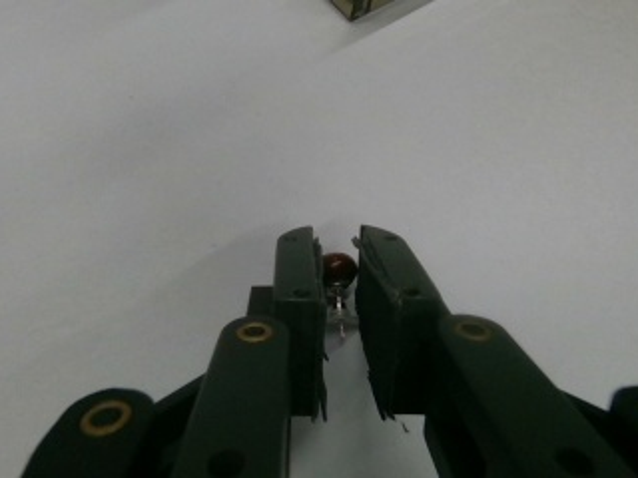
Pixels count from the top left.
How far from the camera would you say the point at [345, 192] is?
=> ~12.8cm.
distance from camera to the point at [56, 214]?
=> ~11.6cm.
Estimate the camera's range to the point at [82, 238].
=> ~11.4cm.
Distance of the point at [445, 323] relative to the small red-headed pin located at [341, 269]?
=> ~2.9cm.
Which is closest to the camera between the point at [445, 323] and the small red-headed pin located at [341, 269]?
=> The point at [445, 323].
